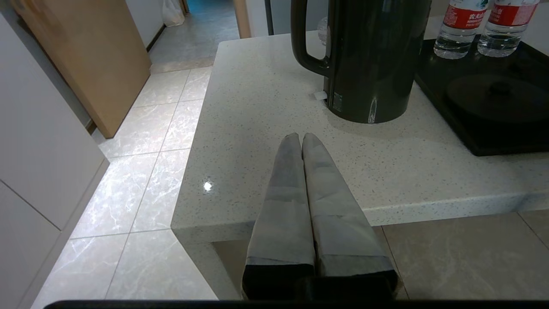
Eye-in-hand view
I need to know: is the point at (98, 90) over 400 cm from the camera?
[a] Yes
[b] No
[b] No
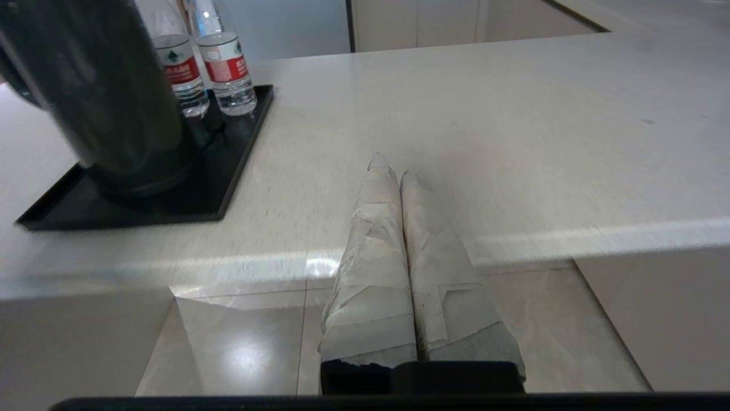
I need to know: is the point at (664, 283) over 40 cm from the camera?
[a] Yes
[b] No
[a] Yes
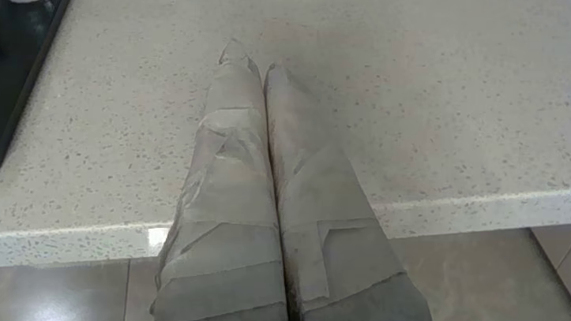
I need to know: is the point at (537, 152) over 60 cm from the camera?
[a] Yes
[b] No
[b] No
